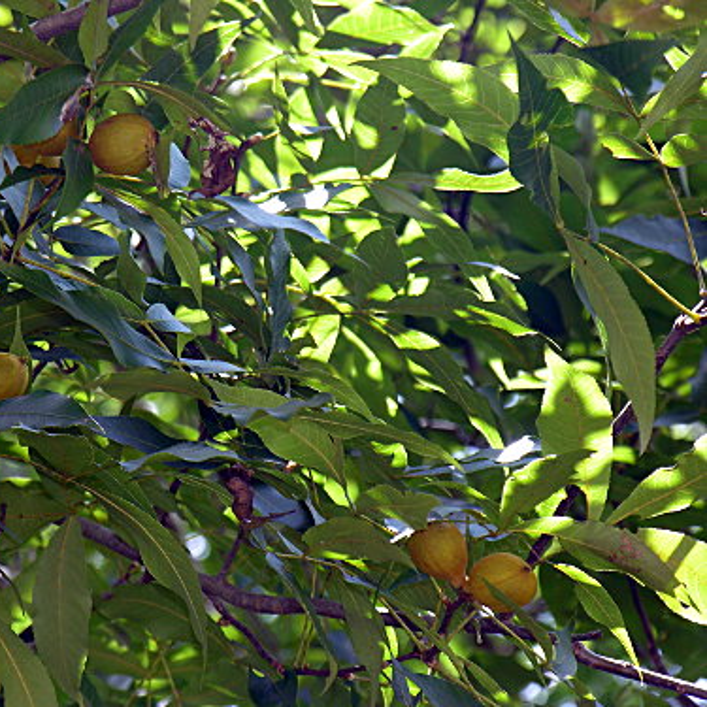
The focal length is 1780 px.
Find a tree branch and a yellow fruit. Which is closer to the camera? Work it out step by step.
Tree branch: at (391, 621), depth ~ 89.4 cm
Yellow fruit: at (502, 579), depth ~ 79.3 cm
Compare the depths: 79.3 < 89.4
Answer: yellow fruit
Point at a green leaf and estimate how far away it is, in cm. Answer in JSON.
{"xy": [621, 330], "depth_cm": 77.2}
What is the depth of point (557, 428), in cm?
77.7
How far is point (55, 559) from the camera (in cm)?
81.2
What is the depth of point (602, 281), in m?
0.78
